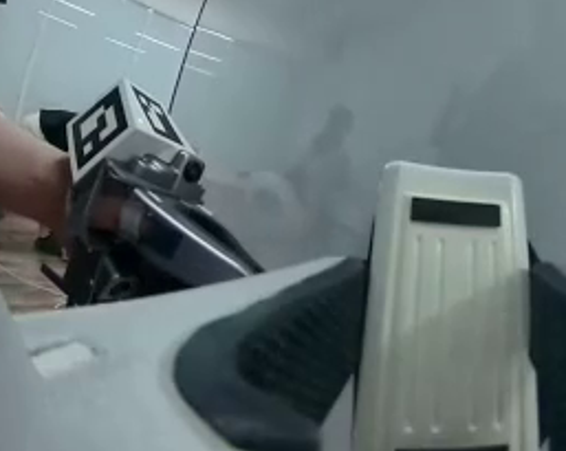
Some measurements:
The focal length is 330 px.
Q1. Does the eraser at <441, 339> lie farther from the camera than point <203, 150>?
A1. No

Q2. How far is point <393, 157> from where the picture was taken in cm? Tell me briefly.
A2. 26.9 centimetres or so.

Q3. is point <382, 322> further away than 6 centimetres from cam
A3. Yes

